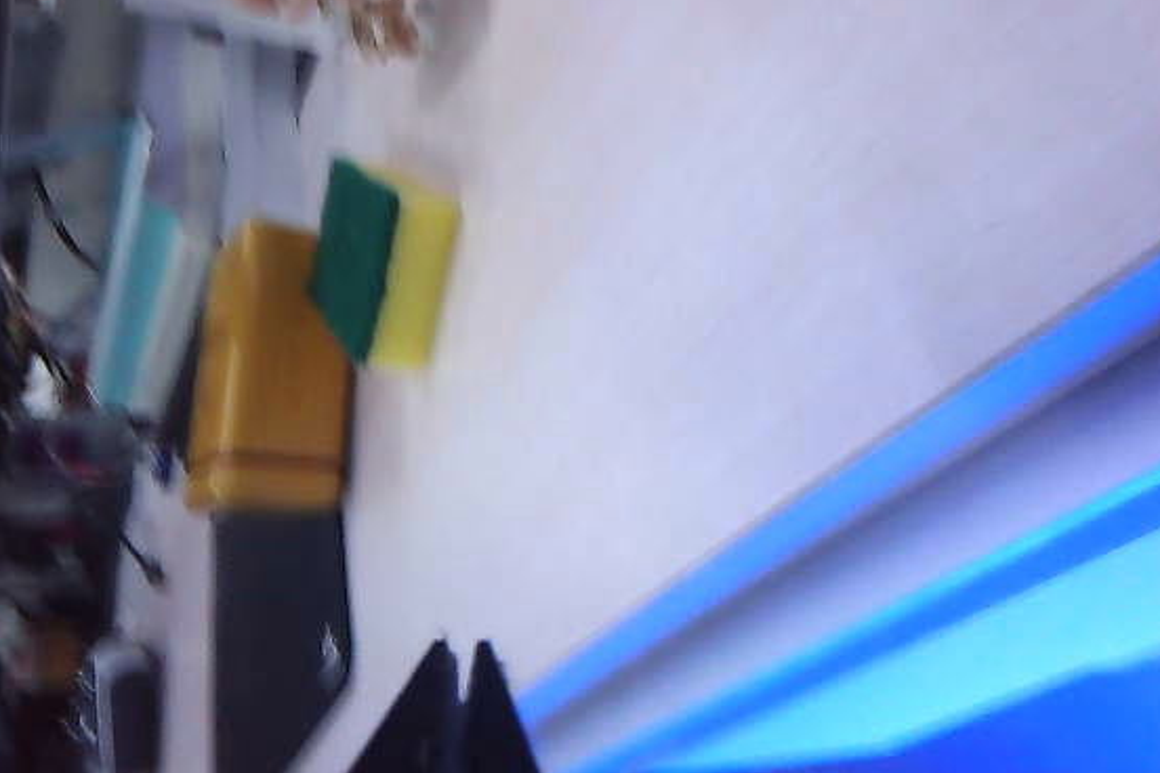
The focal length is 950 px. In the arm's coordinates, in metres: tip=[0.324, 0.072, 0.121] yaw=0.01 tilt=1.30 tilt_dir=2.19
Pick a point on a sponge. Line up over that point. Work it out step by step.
Sponge: pixel (383, 269)
Spot straight below the gripper: (1115, 665)
Offset right in the picture ~ -0.249 m
Offset up in the picture ~ 0.137 m
Picture right, in the arm's axes = (cos(yaw), sin(yaw)) = (cos(0.01), sin(0.01)) = (1.000, 0.010)
Picture up, in the arm's axes = (-sin(yaw), cos(yaw)) = (-0.010, 1.000)
Move = offset right * picture right + offset up * picture up = -0.249 * (1.000, 0.010) + 0.137 * (-0.010, 1.000) = (-0.250, 0.135) m
Goal = tip + move = (0.324, 0.072) + (-0.250, 0.135) = (0.074, 0.207) m
Distance to move = sqrt((-0.250)**2 + 0.135**2) = 0.284 m
Lined up to begin with (within 0.02 m)? 0.284 >= 0.02, so no
